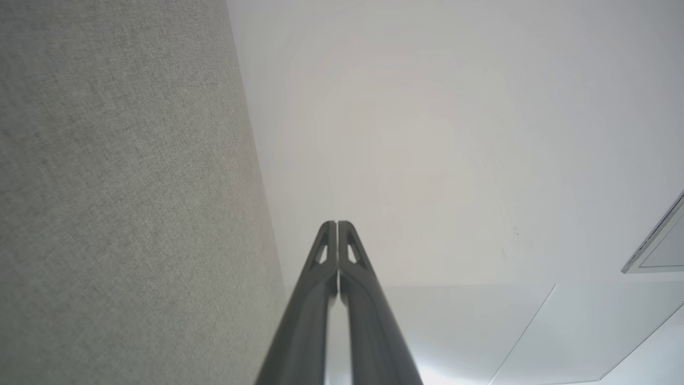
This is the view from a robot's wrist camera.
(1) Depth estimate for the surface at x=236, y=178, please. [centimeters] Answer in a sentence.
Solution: The surface at x=236, y=178 has a depth from the camera of 31.4 centimeters.
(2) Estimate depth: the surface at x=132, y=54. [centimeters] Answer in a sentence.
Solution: The distance between the lens and the surface at x=132, y=54 is 16.9 centimeters.
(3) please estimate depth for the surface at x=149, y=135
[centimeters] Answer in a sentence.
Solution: Along the camera's viewing axis, the surface at x=149, y=135 is 18.3 centimeters out.
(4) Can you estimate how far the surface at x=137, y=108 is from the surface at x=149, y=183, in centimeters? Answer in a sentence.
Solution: A string stretched from the surface at x=149, y=183 to the surface at x=137, y=108 would measure 5.1 centimeters.
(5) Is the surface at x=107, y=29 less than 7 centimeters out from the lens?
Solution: nope
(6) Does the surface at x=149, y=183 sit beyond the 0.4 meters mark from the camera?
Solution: nope
